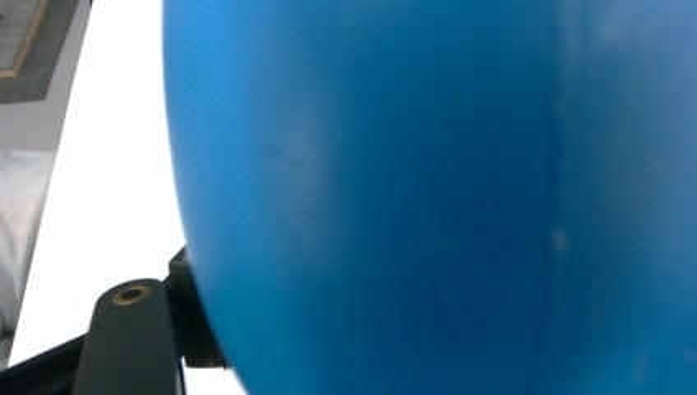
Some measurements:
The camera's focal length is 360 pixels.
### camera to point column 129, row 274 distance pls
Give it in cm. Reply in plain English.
From the lens, point column 129, row 274 is about 18.5 centimeters away.

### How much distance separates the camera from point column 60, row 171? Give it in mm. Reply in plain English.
The range from the camera to point column 60, row 171 is 215 millimeters.

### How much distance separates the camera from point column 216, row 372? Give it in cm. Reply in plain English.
Point column 216, row 372 sits 16.3 centimeters from the camera.

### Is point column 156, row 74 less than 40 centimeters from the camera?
Yes

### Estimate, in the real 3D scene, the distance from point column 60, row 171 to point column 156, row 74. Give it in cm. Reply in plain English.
Going straight from point column 60, row 171 to point column 156, row 74 covers 8.9 centimeters.

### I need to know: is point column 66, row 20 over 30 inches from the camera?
Yes

